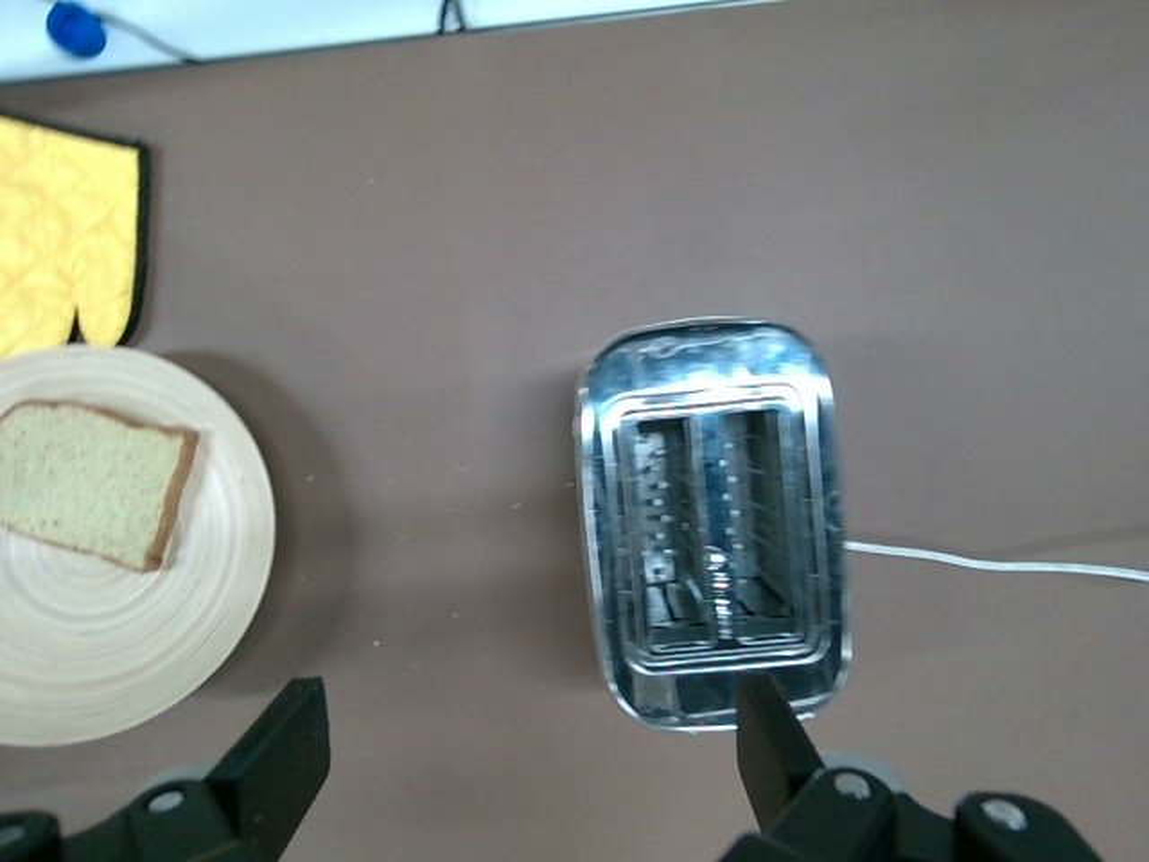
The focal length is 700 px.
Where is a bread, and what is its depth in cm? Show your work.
Position in the image: (94, 480)
Endpoints: (69, 548), (103, 410)
Apparent size = sqrt((103 - 69)^2 + (548 - 410)^2) = 142 px
True size ≈ 11.9 cm
Depth = focal length * true size / apparent size = 700 * 11.9 / 142 = 58.7 cm
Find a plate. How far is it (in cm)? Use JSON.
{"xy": [105, 645], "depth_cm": 59.3}
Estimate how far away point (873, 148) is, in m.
0.59
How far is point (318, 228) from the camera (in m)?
0.60
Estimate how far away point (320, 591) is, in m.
0.61
